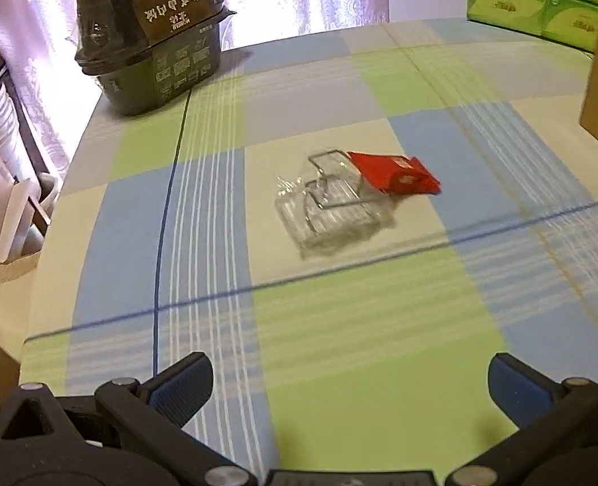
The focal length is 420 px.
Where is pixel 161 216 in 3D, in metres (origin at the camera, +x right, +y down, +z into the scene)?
(-0.119, -0.023, 0.353)

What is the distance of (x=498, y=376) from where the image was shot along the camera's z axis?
0.387ft

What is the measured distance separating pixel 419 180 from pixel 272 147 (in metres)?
0.15

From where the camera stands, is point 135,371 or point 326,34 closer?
point 135,371

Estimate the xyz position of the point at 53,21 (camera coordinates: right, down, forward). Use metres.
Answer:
(-0.836, -0.722, 1.087)

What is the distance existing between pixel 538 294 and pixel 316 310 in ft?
0.49

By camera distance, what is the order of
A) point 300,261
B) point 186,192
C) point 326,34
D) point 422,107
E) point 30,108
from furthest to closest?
point 30,108 > point 326,34 > point 422,107 > point 186,192 > point 300,261

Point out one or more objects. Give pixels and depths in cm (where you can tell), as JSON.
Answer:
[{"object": "clear plastic packet", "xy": [333, 209]}, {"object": "checked tablecloth", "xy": [361, 334], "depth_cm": 25.1}]

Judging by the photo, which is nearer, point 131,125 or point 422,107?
point 422,107

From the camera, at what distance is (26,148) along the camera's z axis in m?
1.26

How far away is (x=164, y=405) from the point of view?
0.10m

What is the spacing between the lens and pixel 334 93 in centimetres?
45.5

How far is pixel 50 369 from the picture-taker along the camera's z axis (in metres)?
0.26

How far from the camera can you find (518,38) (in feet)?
1.75

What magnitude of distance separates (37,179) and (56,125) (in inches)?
8.26

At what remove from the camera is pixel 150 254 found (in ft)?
1.06

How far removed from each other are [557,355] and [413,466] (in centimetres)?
11.1

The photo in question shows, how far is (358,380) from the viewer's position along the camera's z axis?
23.1 centimetres
